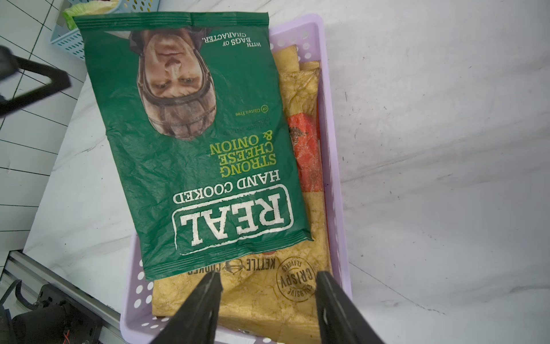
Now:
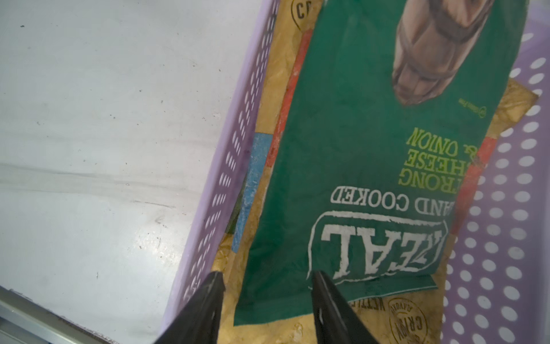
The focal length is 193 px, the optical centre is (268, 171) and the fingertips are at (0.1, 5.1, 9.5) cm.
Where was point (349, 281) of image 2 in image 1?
[212, 246]
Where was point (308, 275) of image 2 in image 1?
[176, 246]
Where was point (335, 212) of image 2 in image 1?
[184, 207]
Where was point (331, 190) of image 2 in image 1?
[172, 197]
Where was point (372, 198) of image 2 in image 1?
[207, 192]
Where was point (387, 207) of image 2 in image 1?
[219, 193]
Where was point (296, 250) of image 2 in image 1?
[167, 234]
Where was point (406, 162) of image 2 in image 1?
[221, 163]
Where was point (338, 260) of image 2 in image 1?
[192, 234]
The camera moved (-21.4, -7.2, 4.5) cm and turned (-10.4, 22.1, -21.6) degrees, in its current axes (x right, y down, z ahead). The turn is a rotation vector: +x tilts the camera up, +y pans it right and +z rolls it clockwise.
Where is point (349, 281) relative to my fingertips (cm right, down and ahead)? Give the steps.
Same point in image 1: (212, 246)
Lens distortion: small
With the camera's turn undone = (212, 246) rotated by (10.4, -22.1, 21.6) degrees = (99, 175)
Parallax in x = 99 - 349 = -250 px
Pixels from centre = 99 - 268 = -169 px
Depth = (focal length * move right - pixels from centre * move ahead) / parallax = (193 * (-21.4) - (-169) * 4.5) / (-250) = (-4130.2 - (-760.5)) / (-250) = -3369.7 / (-250) = 13.5 cm
Right of the camera ~ 5.7 cm
Down from the camera ~ 7.1 cm
From the fingertips = (right, down, depth) - fingertips = (5.7, 7.1, 13.5) - (0.1, 5.1, 9.5) = (5.6, 2.0, 4.0) cm
Between the fingers? no
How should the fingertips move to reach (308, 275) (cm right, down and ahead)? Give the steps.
Same point in image 1: (176, 246)
Lens distortion: small
With the camera's turn undone = (176, 246) rotated by (10.4, -22.1, 21.6) degrees = (41, 161)
Parallax in x = 41 - 308 = -267 px
Pixels from centre = 41 - 268 = -227 px
Depth = (focal length * move right - pixels from centre * move ahead) / parallax = (193 * (-21.4) - (-227) * 4.5) / (-267) = (-4130.2 - (-1021.5)) / (-267) = -3108.7 / (-267) = 11.6 cm
Right of the camera ~ 2.4 cm
Down from the camera ~ 5.8 cm
From the fingertips = (right, down, depth) - fingertips = (2.4, 5.8, 11.6) - (0.1, 5.1, 9.5) = (2.3, 0.7, 2.1) cm
Between the fingers? no
